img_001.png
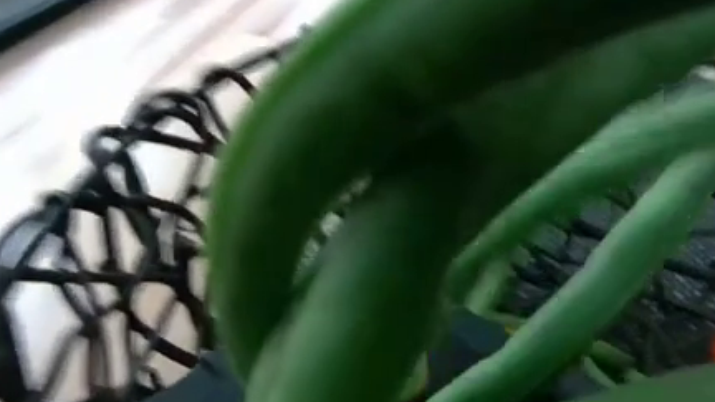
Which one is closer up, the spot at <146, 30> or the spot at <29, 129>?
spot at <29, 129>
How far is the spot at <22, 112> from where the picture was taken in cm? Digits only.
34.6
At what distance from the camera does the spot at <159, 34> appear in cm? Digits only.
43.7
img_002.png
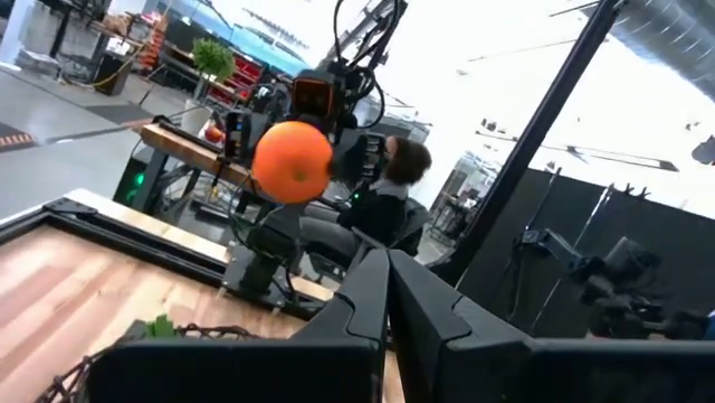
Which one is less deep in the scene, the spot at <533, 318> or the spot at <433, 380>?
spot at <433, 380>
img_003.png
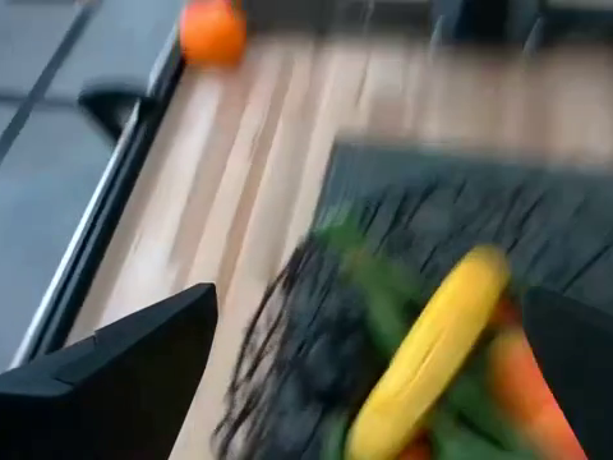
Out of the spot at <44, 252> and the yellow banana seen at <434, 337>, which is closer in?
yellow banana seen at <434, 337>
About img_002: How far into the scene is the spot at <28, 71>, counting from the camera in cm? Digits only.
415.4
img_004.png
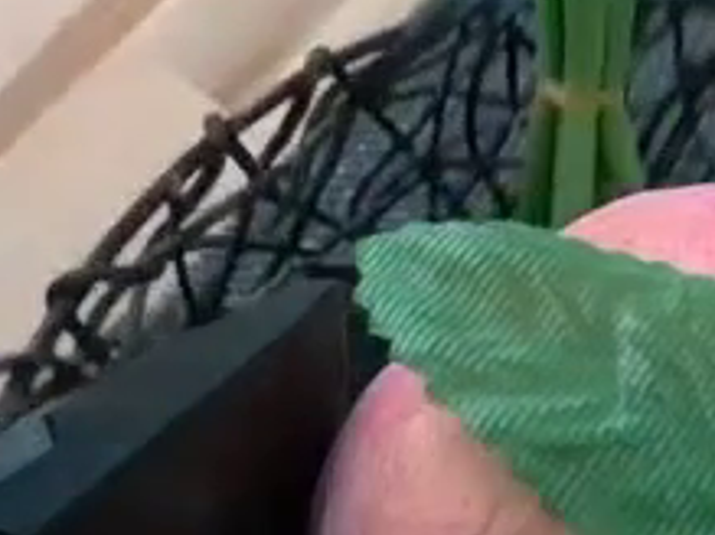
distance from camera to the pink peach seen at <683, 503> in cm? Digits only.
7.2
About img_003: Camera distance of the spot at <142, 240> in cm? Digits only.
43.5
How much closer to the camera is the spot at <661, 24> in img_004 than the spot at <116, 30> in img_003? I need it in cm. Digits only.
171.8
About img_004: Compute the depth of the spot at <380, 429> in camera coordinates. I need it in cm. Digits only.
8.6
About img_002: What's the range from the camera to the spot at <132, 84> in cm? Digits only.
512.0
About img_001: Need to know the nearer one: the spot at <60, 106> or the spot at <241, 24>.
spot at <60, 106>
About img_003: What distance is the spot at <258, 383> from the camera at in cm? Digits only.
35.1
